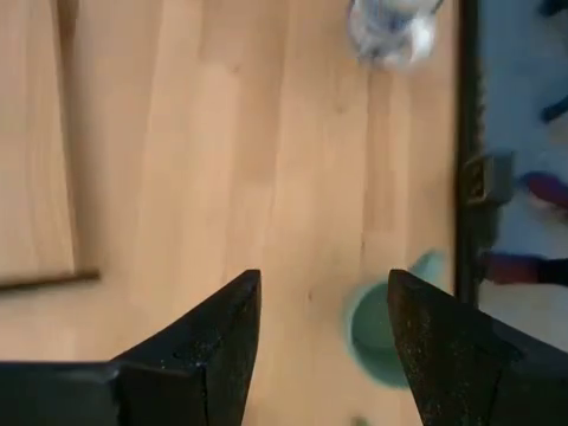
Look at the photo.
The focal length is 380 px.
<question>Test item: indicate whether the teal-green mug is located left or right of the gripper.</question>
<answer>Right.</answer>
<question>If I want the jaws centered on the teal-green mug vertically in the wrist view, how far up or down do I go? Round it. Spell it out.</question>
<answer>Eight inches down.</answer>
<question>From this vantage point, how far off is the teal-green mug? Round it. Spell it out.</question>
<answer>Fifteen inches.</answer>
